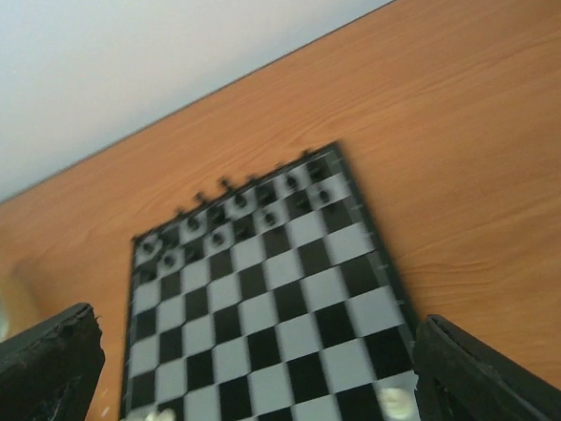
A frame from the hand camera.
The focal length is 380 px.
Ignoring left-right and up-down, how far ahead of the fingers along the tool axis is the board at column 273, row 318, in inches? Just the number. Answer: 6.6
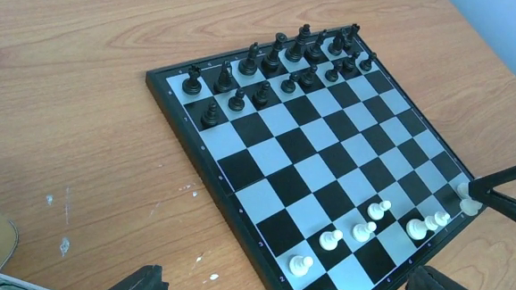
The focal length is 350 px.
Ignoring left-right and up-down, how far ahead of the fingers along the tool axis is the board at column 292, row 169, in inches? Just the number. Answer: 8.7
